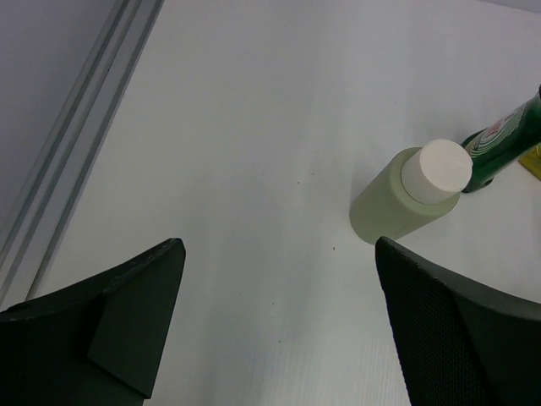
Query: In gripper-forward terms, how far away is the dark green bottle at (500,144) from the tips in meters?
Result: The forward distance from the fingertips along the approach axis to the dark green bottle at (500,144) is 0.190 m.
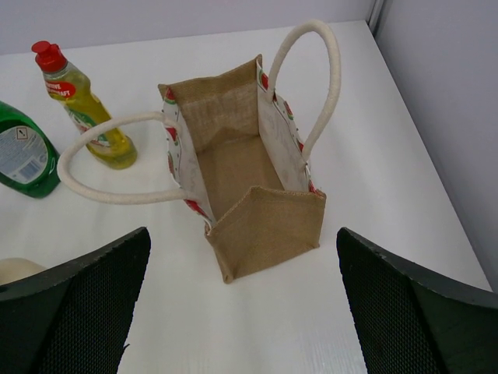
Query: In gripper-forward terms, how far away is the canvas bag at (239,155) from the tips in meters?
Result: The forward distance from the fingertips along the approach axis to the canvas bag at (239,155) is 0.282 m.
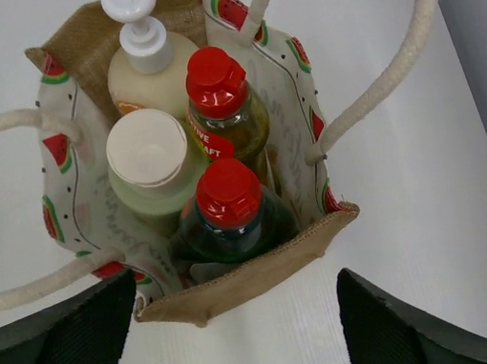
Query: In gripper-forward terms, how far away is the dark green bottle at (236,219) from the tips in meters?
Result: The forward distance from the fingertips along the approach axis to the dark green bottle at (236,219) is 0.030 m.
